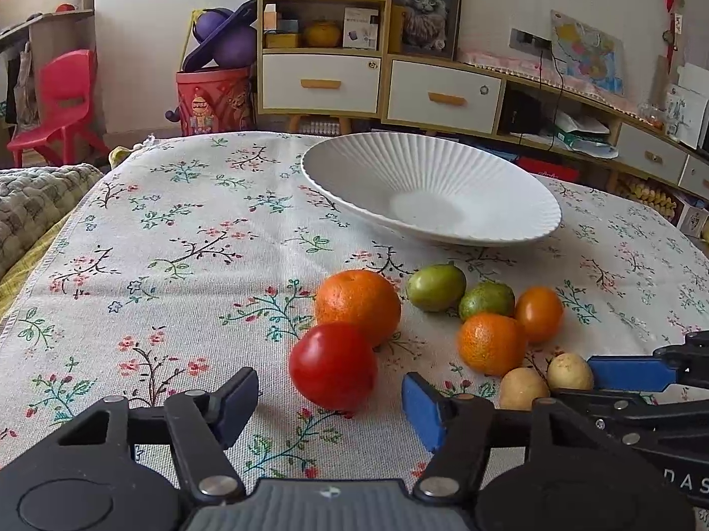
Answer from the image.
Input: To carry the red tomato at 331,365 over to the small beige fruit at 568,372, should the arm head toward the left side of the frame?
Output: No.
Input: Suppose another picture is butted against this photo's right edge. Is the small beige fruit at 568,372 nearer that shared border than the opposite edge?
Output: Yes.
